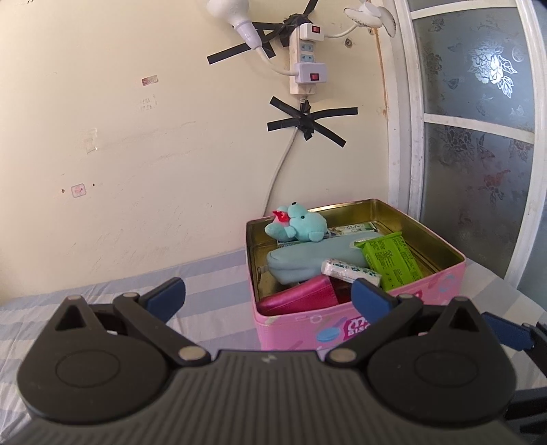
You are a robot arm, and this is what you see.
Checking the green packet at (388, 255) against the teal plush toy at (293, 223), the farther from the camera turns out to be the teal plush toy.
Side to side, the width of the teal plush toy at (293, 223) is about seven centimetres.
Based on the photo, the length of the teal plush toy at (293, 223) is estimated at ten centimetres.
